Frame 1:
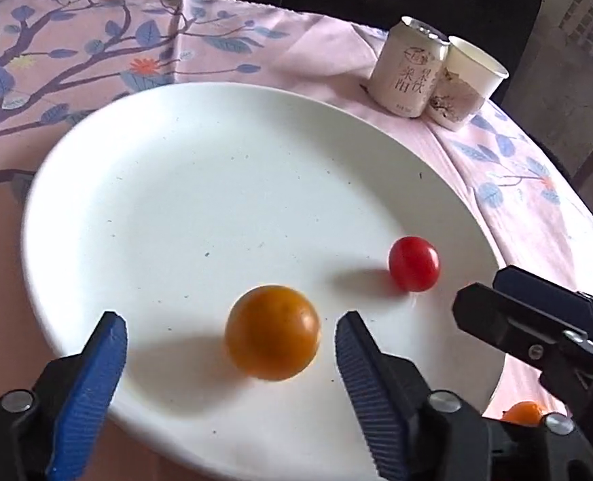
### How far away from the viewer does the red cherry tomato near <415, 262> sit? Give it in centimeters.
Estimated at 22 centimetres.

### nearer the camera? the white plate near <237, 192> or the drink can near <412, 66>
Pretty sure it's the white plate.

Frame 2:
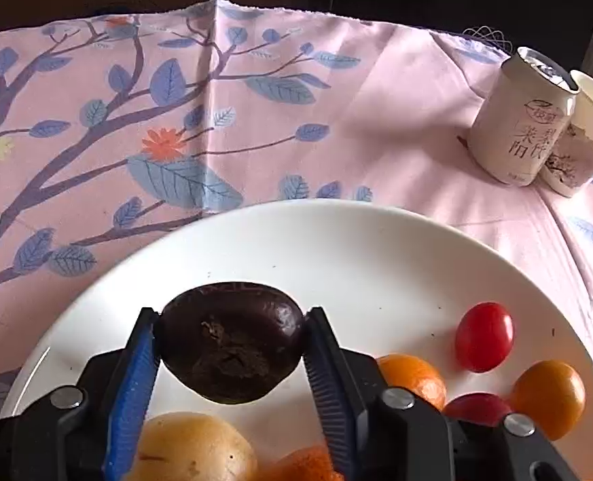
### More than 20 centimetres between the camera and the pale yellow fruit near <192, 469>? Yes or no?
no

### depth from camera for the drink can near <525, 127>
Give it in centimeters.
25 centimetres, roughly.

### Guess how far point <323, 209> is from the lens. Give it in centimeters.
It's roughly 18 centimetres from the lens.

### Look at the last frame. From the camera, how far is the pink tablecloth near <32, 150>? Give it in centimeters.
21 centimetres.

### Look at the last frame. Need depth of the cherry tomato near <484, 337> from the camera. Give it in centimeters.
The cherry tomato near <484, 337> sits about 17 centimetres away.

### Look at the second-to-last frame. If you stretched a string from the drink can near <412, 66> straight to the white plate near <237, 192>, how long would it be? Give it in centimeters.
About 23 centimetres apart.

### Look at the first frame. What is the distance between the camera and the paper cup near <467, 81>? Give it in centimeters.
I'd say 37 centimetres.

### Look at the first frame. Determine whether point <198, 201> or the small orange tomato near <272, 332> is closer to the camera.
The small orange tomato near <272, 332>, it seems.

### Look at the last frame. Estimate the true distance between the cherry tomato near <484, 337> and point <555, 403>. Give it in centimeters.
Looks like 5 centimetres.

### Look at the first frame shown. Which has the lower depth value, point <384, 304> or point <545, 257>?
Point <384, 304> sits closer.

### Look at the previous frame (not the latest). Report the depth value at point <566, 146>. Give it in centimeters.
It's 130 centimetres away.

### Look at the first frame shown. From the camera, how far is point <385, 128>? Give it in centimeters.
About 37 centimetres.

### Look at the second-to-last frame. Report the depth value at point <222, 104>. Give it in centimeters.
Approximately 27 centimetres.

